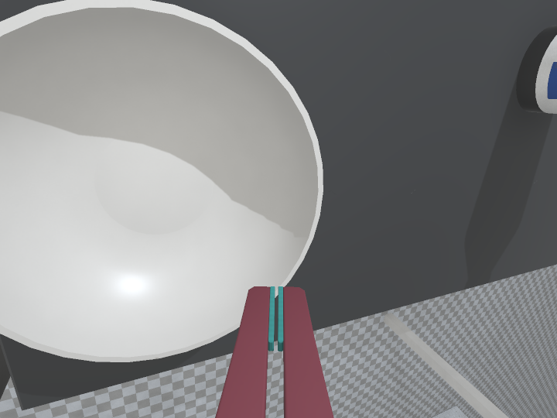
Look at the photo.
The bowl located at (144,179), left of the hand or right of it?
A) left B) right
A
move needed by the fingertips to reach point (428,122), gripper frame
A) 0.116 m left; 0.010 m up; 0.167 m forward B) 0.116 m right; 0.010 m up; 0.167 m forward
B
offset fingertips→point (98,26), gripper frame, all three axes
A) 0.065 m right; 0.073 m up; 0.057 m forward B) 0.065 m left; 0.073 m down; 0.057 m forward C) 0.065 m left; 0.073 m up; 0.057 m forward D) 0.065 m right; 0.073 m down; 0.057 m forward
C
